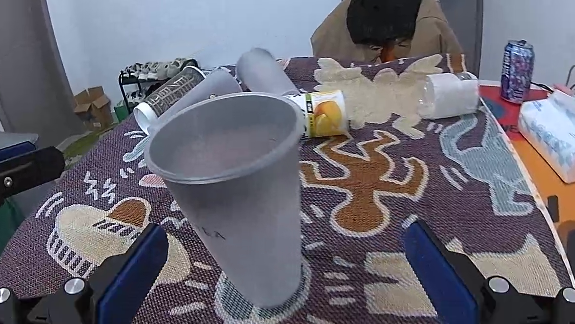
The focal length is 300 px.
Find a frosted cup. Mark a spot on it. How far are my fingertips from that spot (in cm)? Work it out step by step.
Where the fingertips would meet: pixel (287, 219), depth ≈ 12.9 cm
Frosted cup: pixel (226, 156), depth ≈ 19.5 cm
Forward = object depth − fingertip depth = 19.5 − 12.9 = 6.6 cm
Right of the fingertips ≈ -4.0 cm
Down from the fingertips ≈ -2.4 cm
Straight-line distance = √(forward² + right² + down²) = √(6.6² + (-4.0)² + (-2.4)²) = 8.1 cm
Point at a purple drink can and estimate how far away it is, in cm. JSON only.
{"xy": [519, 54], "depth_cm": 39.6}
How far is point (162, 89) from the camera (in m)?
0.495
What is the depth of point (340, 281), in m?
0.224
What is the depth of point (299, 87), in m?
0.599
